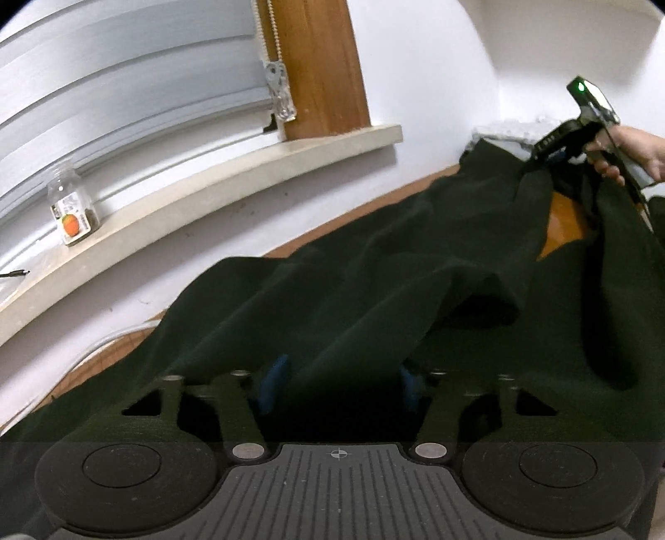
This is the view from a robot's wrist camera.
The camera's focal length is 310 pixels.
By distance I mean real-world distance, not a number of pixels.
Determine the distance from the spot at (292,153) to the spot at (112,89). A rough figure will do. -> roughly 25 centimetres
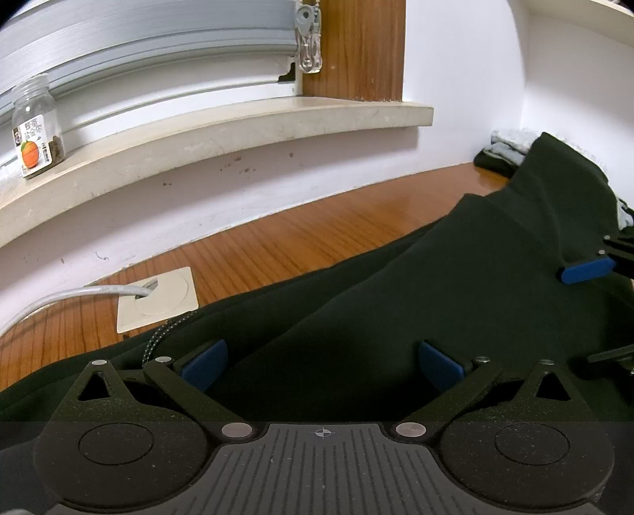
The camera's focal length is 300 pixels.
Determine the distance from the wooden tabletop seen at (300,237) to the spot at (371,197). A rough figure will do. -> roughly 13 centimetres
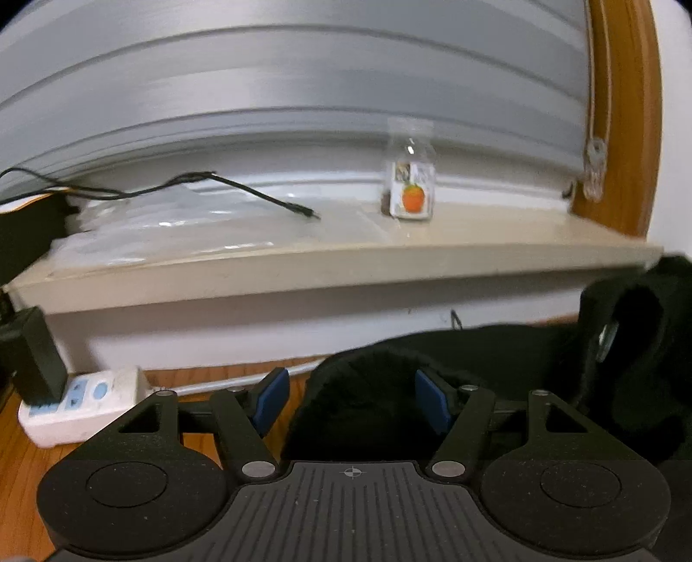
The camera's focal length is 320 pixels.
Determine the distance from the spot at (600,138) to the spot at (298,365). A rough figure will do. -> roughly 49 centimetres
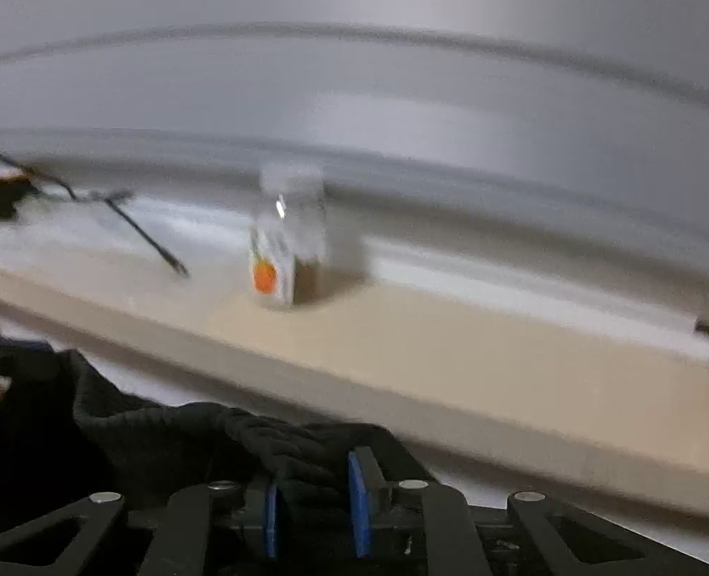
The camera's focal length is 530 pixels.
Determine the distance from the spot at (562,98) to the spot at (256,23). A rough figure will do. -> roughly 21 centimetres
